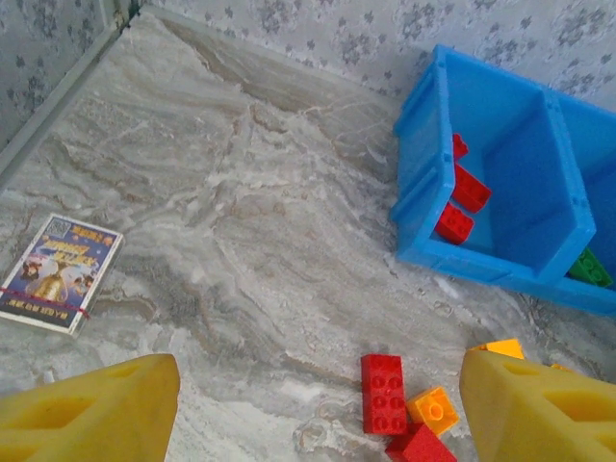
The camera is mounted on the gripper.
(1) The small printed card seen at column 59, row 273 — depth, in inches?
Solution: 11.5 inches
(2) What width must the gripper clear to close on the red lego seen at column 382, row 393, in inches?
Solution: 1.4 inches
